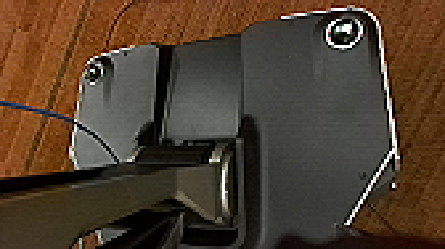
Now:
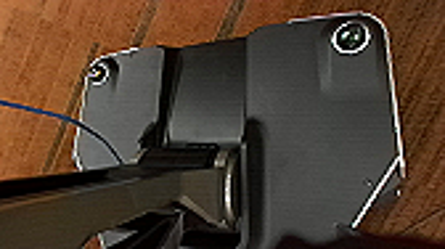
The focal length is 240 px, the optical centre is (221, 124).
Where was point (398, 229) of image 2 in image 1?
[394, 222]
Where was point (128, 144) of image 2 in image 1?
[125, 142]
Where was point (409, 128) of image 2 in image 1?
[404, 122]
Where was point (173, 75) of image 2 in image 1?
[168, 73]
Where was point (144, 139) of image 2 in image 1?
[141, 136]
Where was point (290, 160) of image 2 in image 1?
[285, 156]
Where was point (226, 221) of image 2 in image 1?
[223, 217]
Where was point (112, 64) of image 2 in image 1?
[107, 64]
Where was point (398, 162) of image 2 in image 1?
[393, 155]
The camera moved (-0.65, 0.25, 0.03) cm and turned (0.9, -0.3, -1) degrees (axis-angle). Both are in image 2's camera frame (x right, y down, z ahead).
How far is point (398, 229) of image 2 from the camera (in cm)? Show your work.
In image 1: (394, 222)
Lens distortion: small
Without the rotation = (394, 222) rotated by (-0.9, 0.3, 1) degrees = (395, 230)
Parallax in x = 395 - 398 = -3 px, too small to triangulate
Estimated depth ≈ 57.1 cm
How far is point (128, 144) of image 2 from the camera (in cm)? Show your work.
In image 1: (125, 142)
Lens distortion: small
Without the rotation = (125, 142) rotated by (-0.9, 0.3, 1) degrees = (126, 144)
Parallax in x = 126 - 128 = -2 px, too small to triangulate
Estimated depth ≈ 50.7 cm
